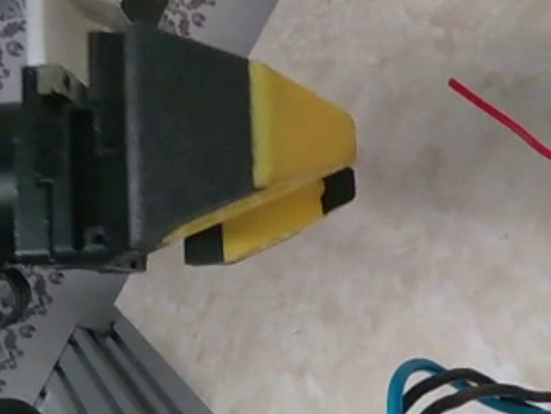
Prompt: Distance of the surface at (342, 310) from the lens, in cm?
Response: 44.7 cm

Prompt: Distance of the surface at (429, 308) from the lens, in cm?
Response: 38.6 cm

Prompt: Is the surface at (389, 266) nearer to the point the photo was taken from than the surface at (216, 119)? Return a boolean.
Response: false

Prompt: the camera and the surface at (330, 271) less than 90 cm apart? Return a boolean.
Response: true

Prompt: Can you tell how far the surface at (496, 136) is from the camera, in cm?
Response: 40.3 cm

